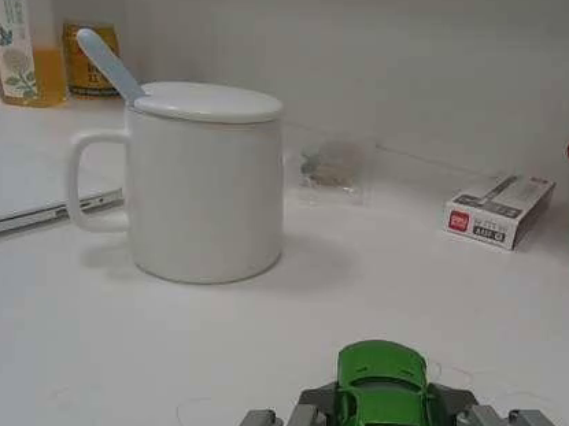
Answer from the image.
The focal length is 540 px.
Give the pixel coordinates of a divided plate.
not visible
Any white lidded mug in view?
yes
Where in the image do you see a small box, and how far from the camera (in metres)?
x=499, y=210, 0.408 meters
